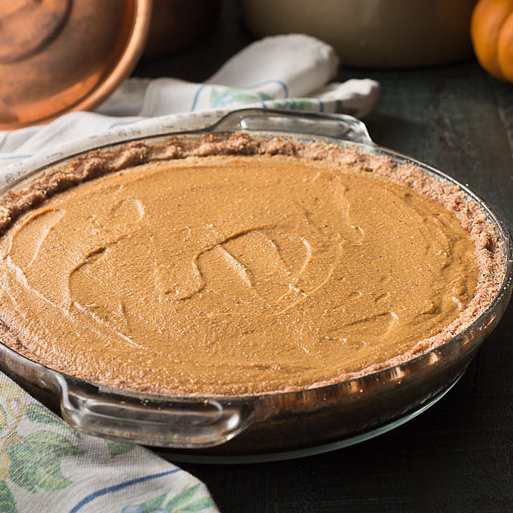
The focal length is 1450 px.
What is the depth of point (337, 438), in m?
0.689
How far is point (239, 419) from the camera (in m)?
0.640
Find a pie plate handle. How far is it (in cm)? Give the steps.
Pixel: (153, 418)
Edges: (61, 408), (245, 428)
Size in the image = sqrt((245 - 61)**2 + (428 - 408)**2) = 185 px
Real size ~ 8.2 cm
Distance from the camera = focal length * real size / size in the image = 1450 * 8.2 / 185 = 64.3 cm
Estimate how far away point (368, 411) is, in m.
0.675
